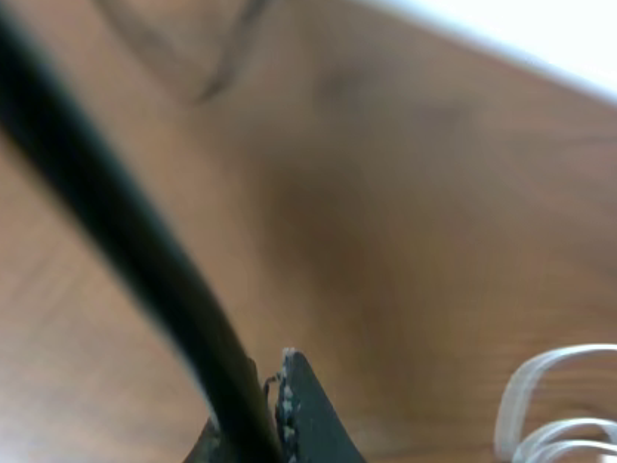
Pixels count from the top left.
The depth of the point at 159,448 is 26 cm.
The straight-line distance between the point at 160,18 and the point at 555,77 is 33 cm.
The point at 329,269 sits 32 cm from the camera.
